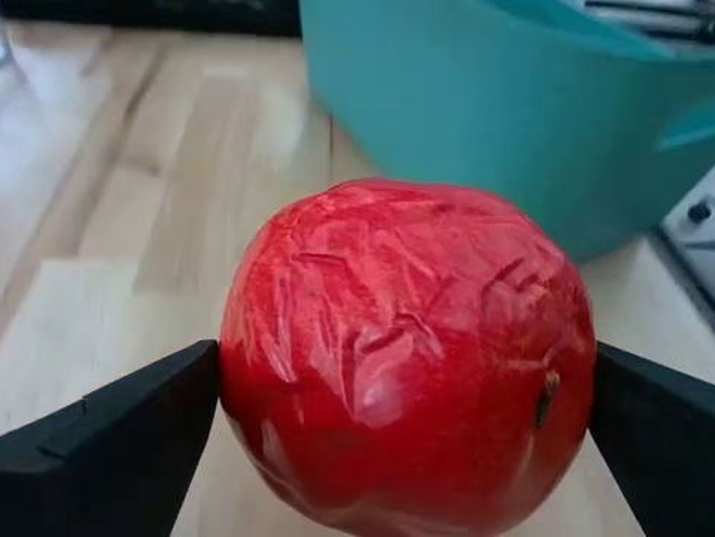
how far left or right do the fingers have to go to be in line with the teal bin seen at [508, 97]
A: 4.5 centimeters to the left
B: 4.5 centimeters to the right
B
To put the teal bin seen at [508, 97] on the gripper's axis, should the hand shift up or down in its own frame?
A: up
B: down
A
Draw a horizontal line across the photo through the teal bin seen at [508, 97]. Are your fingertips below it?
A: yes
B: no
A
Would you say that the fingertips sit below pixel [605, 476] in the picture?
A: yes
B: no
B
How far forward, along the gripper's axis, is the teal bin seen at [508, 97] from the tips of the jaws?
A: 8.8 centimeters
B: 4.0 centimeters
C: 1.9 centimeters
A
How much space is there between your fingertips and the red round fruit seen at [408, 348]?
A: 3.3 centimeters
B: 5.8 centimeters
A
